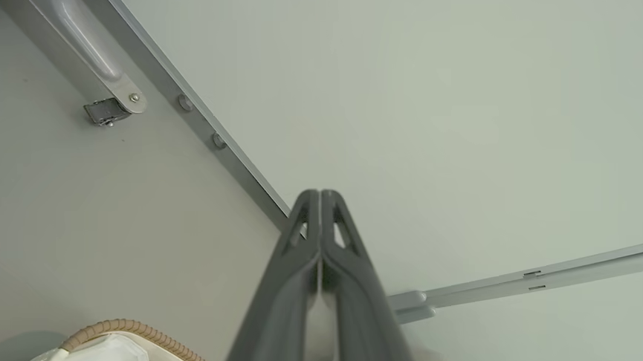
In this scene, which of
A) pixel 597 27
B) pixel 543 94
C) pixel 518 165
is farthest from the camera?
pixel 518 165

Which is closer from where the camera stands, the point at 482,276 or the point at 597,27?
the point at 597,27

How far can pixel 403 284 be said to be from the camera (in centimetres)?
88.2

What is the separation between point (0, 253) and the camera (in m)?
0.390

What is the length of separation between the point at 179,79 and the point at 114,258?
1.061ft

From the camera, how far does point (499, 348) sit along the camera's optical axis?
98.6cm

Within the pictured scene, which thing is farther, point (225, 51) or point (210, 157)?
point (210, 157)

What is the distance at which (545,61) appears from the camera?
51.6 cm

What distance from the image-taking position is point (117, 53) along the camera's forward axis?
2.047 feet

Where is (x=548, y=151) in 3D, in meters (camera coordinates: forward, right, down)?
(0.605, 0.374, -0.048)

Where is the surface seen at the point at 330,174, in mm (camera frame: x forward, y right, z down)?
(713, 18, -12)

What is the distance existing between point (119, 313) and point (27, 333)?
0.112 metres

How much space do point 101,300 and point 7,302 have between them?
0.354 feet

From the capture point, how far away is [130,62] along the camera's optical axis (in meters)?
0.647

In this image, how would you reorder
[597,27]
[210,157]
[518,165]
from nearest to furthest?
[597,27], [518,165], [210,157]

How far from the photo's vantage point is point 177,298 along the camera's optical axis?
571mm

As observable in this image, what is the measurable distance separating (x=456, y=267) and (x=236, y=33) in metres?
0.658

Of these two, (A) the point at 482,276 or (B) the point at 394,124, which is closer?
(B) the point at 394,124

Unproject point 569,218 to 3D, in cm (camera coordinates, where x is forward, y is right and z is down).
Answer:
(68.4, 46.3, 7.0)

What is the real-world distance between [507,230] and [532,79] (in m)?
0.320

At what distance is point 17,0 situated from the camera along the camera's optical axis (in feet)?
1.617

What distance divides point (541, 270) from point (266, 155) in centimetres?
63.9

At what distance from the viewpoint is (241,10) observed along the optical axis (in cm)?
54.4
